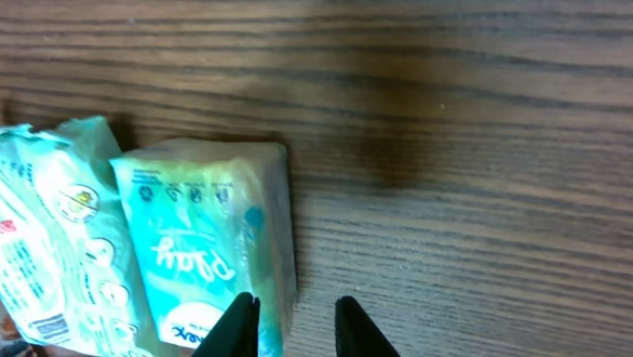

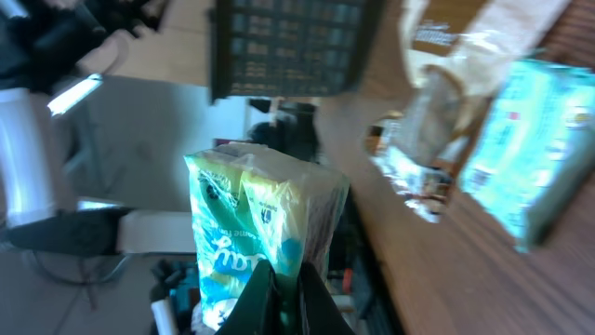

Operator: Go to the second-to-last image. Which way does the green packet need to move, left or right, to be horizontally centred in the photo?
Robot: right
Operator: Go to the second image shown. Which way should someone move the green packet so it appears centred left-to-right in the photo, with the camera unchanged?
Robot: left
